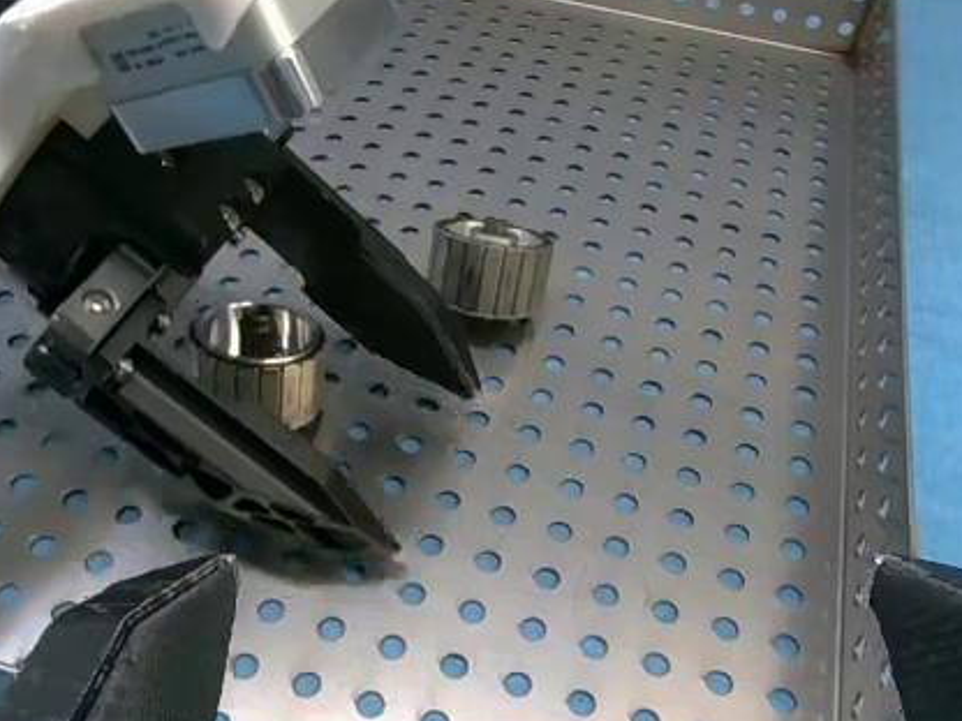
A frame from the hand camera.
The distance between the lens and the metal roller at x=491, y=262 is 0.252m.
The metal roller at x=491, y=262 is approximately 0.034m in width.
